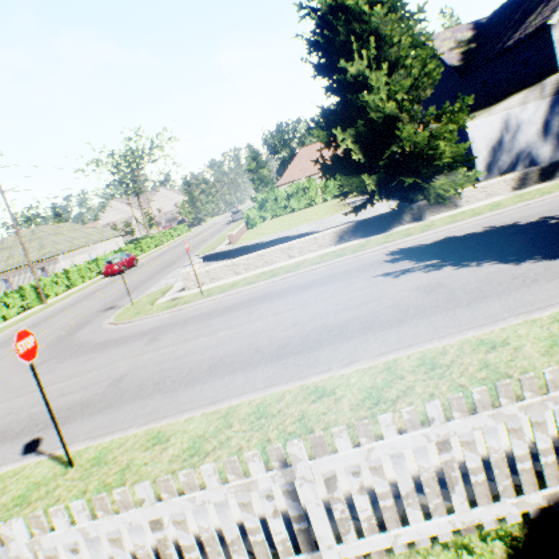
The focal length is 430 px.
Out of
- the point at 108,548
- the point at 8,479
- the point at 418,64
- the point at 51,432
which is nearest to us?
the point at 108,548

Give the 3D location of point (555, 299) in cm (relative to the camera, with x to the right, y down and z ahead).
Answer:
(485, 32, 753)

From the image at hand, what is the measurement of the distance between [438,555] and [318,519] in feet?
3.51

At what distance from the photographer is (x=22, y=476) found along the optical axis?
7273mm

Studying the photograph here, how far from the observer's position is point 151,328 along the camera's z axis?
14.9 metres

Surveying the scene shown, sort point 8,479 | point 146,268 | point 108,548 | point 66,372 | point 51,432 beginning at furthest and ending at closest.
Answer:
point 146,268 → point 66,372 → point 51,432 → point 8,479 → point 108,548

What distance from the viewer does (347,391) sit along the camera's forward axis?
6.57m

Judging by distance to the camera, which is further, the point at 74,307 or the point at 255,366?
the point at 74,307

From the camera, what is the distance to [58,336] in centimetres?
1872

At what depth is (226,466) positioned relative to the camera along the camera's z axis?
12.2ft

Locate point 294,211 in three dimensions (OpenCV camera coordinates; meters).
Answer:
(1.70, -8.03, 48.91)

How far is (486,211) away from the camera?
15779 mm

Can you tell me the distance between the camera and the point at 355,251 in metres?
16.2

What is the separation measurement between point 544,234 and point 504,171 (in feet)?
38.4

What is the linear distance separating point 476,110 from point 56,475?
91.5 feet

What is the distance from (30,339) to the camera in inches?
264

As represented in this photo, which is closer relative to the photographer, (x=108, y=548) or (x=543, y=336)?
(x=108, y=548)

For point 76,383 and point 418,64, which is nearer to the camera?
point 76,383

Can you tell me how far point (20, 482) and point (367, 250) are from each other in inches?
477

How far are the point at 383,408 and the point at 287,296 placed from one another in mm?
7626

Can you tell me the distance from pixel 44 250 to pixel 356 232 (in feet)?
164

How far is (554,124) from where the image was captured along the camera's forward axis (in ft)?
67.6

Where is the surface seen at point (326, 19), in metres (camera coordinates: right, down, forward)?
(1.95, -10.89, 16.87)
